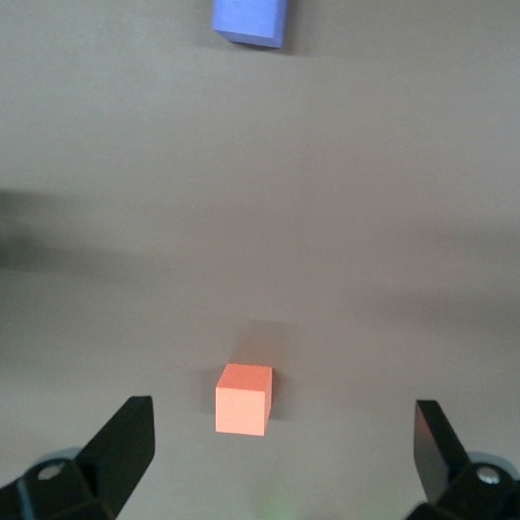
Going by the picture alone, is the orange block seen at 242,398 up or down from the purple block seen at 251,4? One word. Return JSON.
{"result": "down"}
Compared with 10 centimeters, is the orange block seen at 242,398 wider? Return JSON.
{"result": false}
